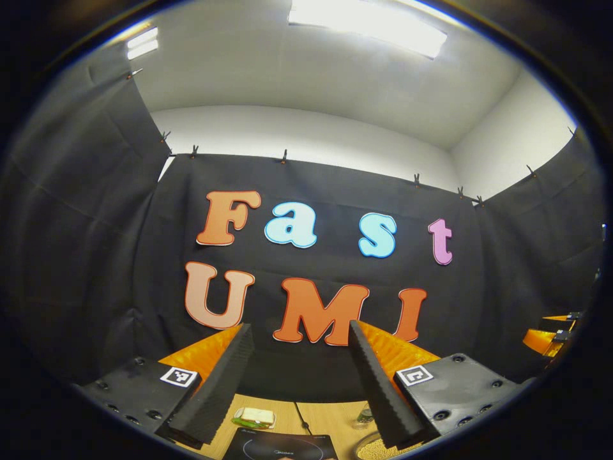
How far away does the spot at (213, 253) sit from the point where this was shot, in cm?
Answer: 74.8 centimeters
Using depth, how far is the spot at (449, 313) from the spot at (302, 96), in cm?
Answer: 260.2 centimeters
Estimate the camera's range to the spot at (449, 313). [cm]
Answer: 68.9 centimeters
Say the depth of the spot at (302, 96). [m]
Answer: 1.869 meters
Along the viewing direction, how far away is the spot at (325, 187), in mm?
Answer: 919 millimeters
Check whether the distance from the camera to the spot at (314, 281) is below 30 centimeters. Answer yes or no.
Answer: no
